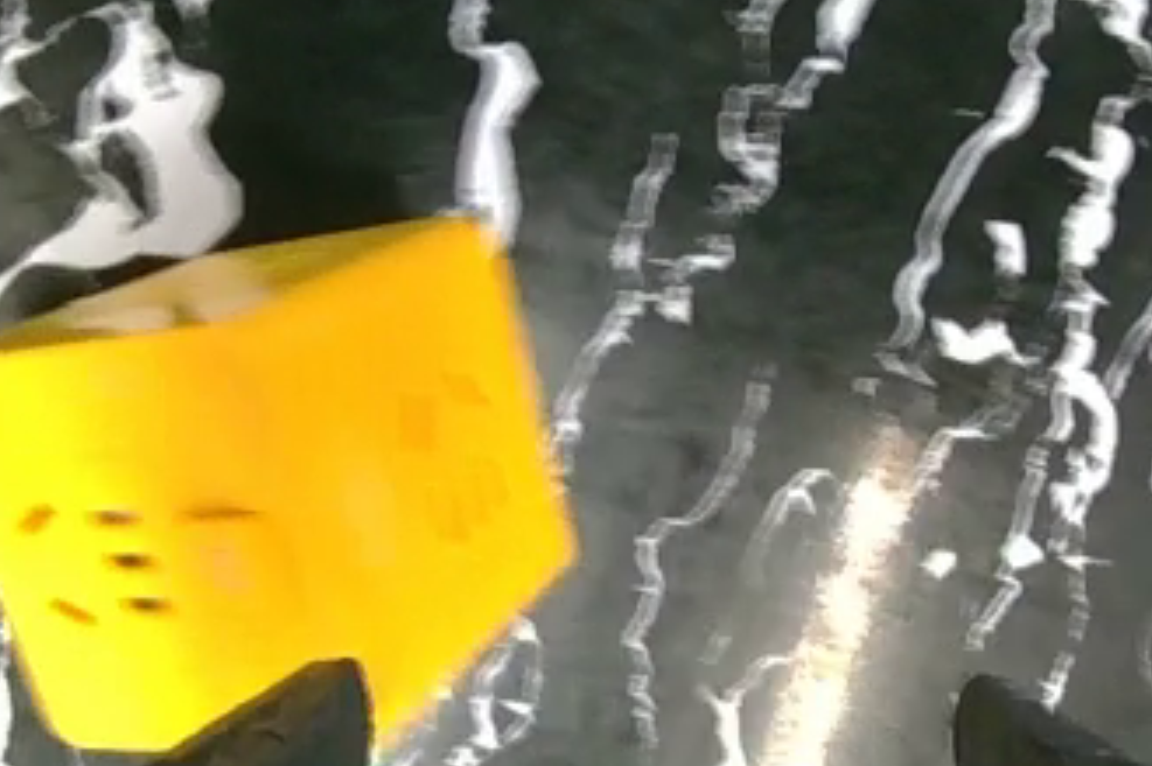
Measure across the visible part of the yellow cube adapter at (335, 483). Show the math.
Real span ~ 7.9 cm
Endpoints: (2, 594), (537, 416)
Apparent span = sqrt((537 - 2)**2 + (594 - 416)**2) = 564 px
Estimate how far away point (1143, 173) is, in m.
0.288
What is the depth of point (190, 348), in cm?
16.5
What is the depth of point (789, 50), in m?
0.254
